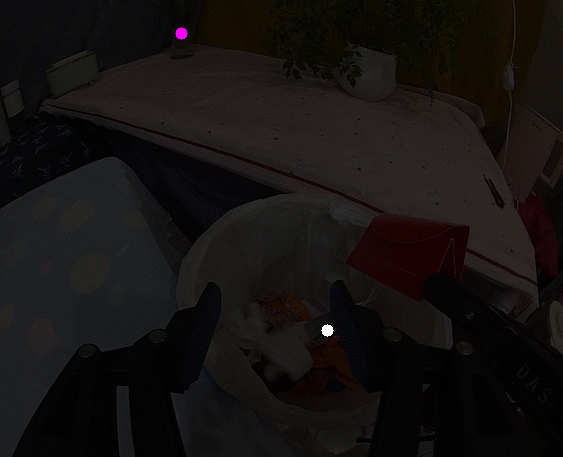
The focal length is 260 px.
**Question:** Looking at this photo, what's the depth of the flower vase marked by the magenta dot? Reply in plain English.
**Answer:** The flower vase marked by the magenta dot sits about 74.2cm away.

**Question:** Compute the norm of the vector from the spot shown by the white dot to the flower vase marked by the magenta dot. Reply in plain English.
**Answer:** It comes to 110.7cm.

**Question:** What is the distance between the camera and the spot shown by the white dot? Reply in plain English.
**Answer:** It's 29.5cm away.

